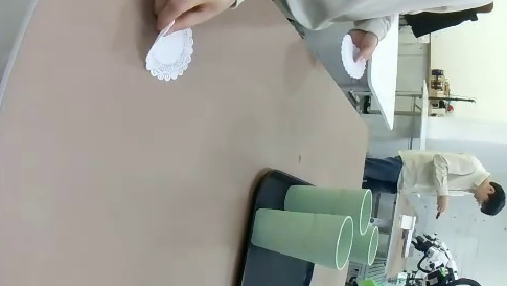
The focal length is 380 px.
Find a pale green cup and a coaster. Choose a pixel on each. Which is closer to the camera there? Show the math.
Pale green cup: at (319, 238), depth ≈ 55.5 cm
Coaster: at (169, 55), depth ≈ 43.5 cm
Compare the depths: 43.5 < 55.5
Closer to the camera: coaster
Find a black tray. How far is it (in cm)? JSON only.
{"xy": [274, 278], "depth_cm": 73.4}
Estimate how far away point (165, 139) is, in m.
0.44
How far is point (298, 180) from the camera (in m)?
0.76
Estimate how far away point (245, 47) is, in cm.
57.4
